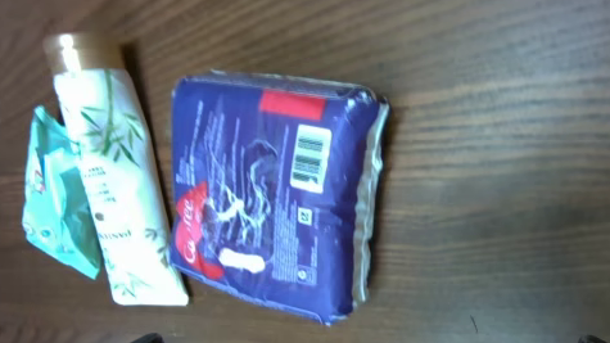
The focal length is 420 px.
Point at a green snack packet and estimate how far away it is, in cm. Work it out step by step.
Pixel: (58, 225)
Opposite edges: (32, 121), (68, 265)
Span in the image = √((68 - 32)² + (265 - 121)²) = 148 px
Real span ≈ 12.2 cm
Depth = focal length · real span / span in the image = 420 · 12.2 / 148 = 34.6 cm
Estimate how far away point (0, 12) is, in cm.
38.2
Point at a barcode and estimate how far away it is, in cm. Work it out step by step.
Pixel: (310, 162)
Opposite edges: (305, 189), (315, 127)
Span in the image = √((315 - 305)² + (189 - 127)²) = 63 px
Real span ≈ 3.3 cm
Depth = focal length · real span / span in the image = 420 · 3.3 / 63 = 22.0 cm
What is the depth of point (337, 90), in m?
0.218
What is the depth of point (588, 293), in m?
0.230
